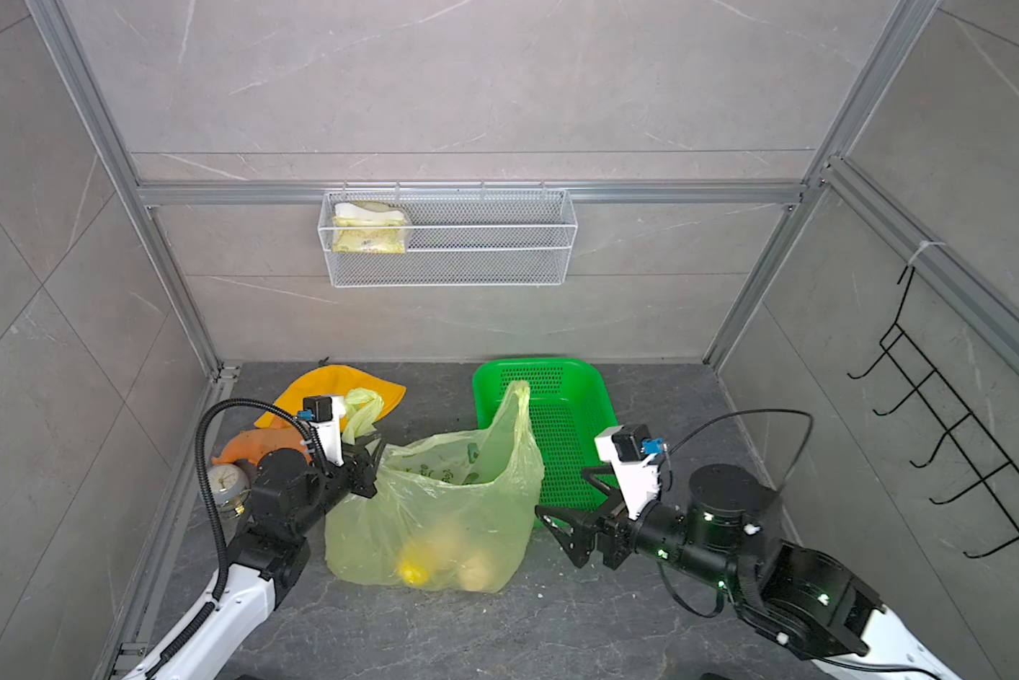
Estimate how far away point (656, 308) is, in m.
1.153
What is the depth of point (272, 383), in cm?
120.1
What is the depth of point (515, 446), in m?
0.679
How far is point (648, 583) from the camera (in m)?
0.901
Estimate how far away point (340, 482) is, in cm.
68.4
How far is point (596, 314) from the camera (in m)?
1.164
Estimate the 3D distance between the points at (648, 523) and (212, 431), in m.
0.933
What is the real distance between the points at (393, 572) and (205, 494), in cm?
36.5
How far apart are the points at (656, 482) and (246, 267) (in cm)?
89.4
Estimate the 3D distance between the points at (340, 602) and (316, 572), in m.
0.069
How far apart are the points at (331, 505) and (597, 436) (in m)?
0.344
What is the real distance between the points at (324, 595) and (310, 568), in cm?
5.7
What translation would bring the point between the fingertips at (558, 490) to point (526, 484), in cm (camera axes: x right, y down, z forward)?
-2.7, 0.3, 7.0
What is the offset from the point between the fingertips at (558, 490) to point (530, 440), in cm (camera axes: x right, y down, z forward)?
-2.6, -5.7, 4.9
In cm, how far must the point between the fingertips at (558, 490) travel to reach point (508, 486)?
8.8
